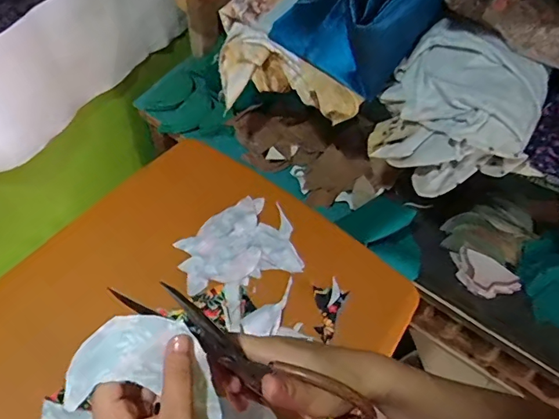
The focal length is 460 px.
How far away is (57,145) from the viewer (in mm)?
959

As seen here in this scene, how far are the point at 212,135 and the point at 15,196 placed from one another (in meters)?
0.42

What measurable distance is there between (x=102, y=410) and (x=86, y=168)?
2.810 ft

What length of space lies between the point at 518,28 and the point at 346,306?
1.340 ft

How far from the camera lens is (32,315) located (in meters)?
0.86

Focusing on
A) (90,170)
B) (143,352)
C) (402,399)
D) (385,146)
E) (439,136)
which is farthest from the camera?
(90,170)

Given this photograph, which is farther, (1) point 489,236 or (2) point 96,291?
(2) point 96,291

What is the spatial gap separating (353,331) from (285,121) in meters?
0.47

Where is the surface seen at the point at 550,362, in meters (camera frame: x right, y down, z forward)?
(0.418, 0.236, 0.720)

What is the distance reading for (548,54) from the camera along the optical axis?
1.848 ft

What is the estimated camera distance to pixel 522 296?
0.75m

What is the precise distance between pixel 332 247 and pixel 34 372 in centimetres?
60.5

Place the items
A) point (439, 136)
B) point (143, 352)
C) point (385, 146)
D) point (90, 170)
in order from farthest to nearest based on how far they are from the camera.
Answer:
point (90, 170) → point (385, 146) → point (439, 136) → point (143, 352)

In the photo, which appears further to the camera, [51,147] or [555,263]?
[51,147]

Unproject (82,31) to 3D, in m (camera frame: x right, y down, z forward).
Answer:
(-0.357, -0.324, 0.826)

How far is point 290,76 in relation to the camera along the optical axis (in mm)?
668

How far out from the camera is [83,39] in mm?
832

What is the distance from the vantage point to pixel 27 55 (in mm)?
763

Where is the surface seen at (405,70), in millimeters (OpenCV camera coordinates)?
(166, -184, 614)

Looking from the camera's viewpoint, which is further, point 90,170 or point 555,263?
point 90,170

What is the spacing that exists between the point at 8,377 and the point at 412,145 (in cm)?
79.9

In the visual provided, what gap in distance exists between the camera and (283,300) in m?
0.63

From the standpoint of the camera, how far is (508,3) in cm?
53.0
